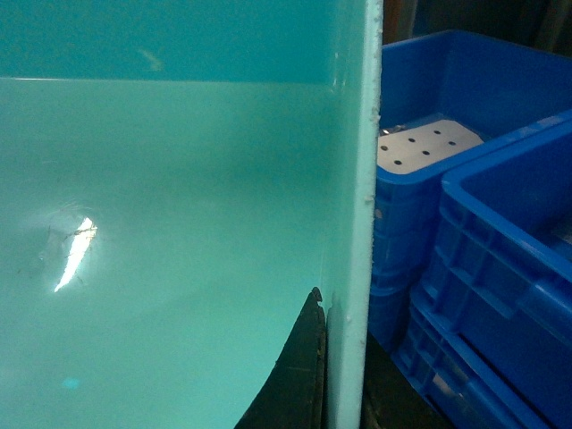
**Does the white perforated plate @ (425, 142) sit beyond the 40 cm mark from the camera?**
yes

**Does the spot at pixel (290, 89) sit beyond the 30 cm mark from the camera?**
no

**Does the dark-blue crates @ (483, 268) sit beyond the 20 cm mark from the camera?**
yes

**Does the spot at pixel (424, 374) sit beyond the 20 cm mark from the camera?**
yes

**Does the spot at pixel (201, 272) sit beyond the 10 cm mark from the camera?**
yes

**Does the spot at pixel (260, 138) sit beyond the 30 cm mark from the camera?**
no

